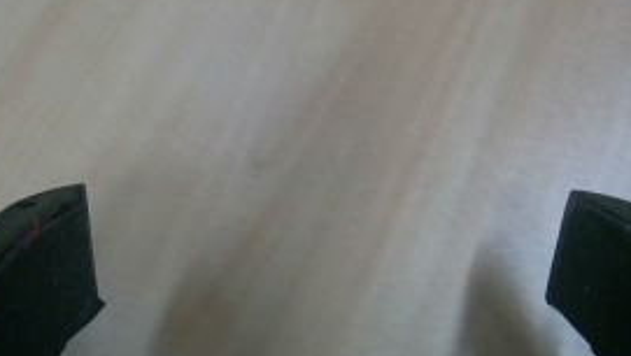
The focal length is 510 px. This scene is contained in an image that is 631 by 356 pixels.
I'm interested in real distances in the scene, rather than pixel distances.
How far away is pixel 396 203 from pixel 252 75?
5.1cm

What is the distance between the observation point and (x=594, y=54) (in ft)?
0.436

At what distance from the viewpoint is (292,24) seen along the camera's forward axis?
0.462ft

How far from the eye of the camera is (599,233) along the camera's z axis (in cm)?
8.3

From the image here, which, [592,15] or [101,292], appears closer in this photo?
[101,292]

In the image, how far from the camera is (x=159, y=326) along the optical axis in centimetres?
11.1

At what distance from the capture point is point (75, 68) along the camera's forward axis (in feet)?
0.456

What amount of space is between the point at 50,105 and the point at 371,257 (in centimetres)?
9.6

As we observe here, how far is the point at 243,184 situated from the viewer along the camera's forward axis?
0.123 m

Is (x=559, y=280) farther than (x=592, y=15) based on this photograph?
No

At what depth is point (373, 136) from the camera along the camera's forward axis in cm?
12.7

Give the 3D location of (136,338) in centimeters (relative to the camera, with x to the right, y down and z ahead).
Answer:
(-4.1, 3.6, 11.1)

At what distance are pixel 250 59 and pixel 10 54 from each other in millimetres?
72

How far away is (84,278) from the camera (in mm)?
86

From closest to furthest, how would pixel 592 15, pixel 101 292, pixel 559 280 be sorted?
pixel 559 280 → pixel 101 292 → pixel 592 15

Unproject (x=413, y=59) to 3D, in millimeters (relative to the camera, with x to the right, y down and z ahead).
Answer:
(25, -31, 135)

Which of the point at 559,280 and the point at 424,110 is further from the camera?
the point at 424,110

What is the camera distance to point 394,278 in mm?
114

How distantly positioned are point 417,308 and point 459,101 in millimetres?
53

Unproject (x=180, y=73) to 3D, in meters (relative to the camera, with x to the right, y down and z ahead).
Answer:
(-0.037, -0.029, 0.137)

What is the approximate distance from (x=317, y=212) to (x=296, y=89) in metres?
0.034

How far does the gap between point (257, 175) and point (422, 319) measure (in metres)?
0.051

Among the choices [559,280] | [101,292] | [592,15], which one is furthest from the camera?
[592,15]
